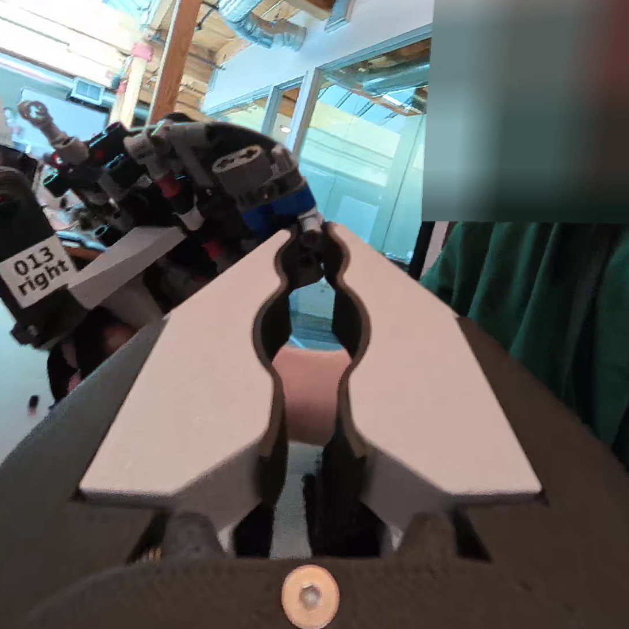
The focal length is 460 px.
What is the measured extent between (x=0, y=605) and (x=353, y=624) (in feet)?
0.130

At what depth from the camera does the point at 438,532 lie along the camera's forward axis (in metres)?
0.061

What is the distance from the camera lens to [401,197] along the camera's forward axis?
4047mm

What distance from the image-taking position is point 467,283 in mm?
407

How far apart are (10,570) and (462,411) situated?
0.065 m

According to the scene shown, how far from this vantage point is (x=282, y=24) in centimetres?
443.2

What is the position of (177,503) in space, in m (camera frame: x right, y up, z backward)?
(-0.019, -0.025, -0.065)

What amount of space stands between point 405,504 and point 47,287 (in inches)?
11.15

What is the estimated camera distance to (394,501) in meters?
0.071

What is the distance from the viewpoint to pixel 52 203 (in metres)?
2.265

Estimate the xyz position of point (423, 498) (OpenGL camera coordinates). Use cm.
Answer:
(1.5, -2.5, -6.7)

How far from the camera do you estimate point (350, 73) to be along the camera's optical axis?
13.918ft

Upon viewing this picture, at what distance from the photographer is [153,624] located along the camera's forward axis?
50mm

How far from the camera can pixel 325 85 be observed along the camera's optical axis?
4546 mm

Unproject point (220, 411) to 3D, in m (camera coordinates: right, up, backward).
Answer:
(-0.015, -0.015, -0.076)
